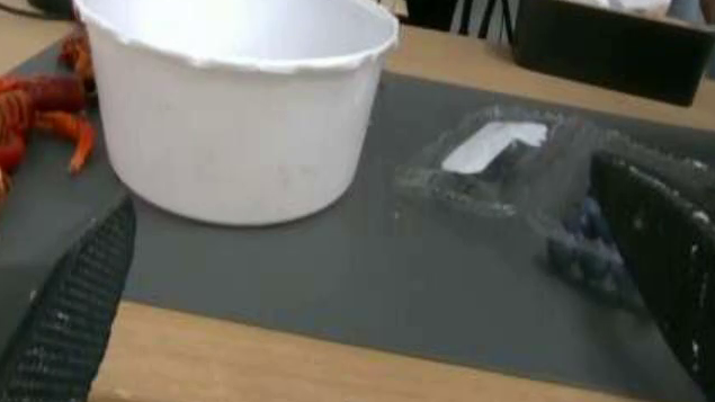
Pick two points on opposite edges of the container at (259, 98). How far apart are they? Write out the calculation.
Actual size ≈ 17.2 cm
Edges: (96, 72), (369, 116)
Apparent size = √((369 - 96)² + (116 - 72)²) = 277 px
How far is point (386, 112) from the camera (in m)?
0.539
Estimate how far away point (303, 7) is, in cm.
48.4
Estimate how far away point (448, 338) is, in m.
0.292
